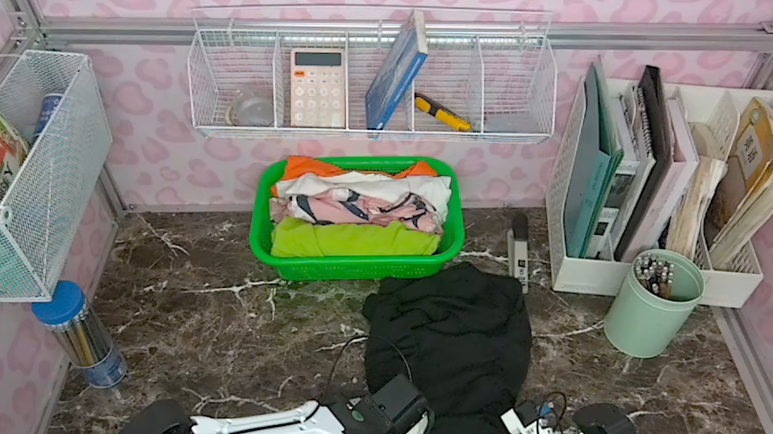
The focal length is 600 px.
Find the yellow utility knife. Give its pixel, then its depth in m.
(446, 117), 0.998 m
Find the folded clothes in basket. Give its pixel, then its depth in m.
(320, 208), 1.061 m
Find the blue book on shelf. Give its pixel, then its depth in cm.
(406, 64), 87.7 cm
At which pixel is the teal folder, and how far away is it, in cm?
(596, 166), 88.6 cm
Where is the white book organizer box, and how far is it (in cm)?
(656, 189), 90.4 cm
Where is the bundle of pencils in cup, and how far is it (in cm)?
(656, 275), 90.5 cm
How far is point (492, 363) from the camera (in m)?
1.00
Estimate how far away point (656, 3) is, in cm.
96.0
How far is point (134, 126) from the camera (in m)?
1.13
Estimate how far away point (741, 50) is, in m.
1.01
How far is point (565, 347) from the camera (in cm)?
102.3
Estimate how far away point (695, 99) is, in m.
1.04
